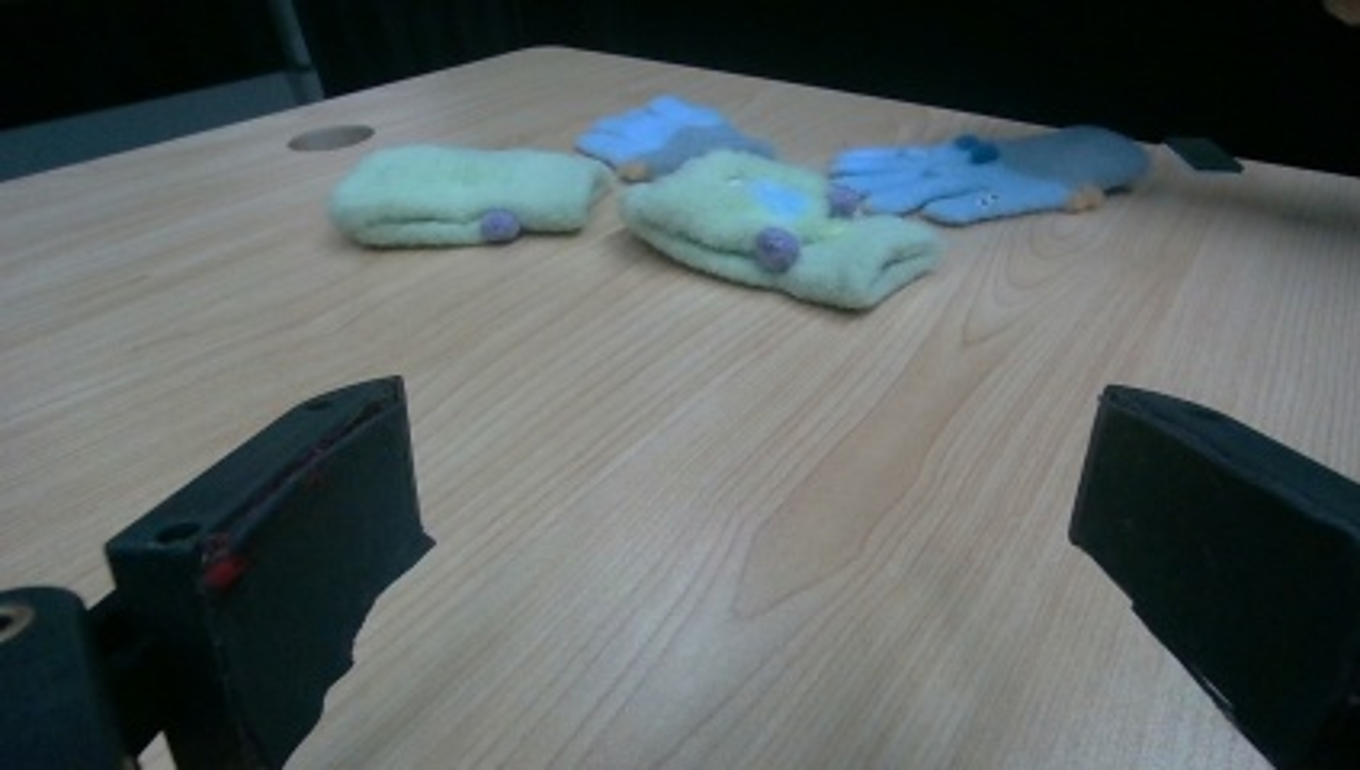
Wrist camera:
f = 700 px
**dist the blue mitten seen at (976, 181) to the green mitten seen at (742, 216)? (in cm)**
about 12.6 centimeters

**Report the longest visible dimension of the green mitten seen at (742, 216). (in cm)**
about 11.8 centimeters

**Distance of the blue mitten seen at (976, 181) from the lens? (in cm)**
about 31.1 centimeters

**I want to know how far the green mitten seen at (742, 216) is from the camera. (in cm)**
about 25.8 centimeters

